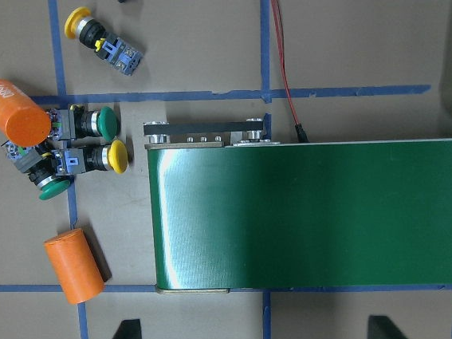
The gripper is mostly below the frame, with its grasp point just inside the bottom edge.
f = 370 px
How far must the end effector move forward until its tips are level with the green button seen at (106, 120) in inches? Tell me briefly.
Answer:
Looks like 10.4 in.
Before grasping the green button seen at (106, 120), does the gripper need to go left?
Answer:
Yes.
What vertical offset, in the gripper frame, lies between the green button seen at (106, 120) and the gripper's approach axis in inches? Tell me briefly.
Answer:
Approximately 4.3 in up.
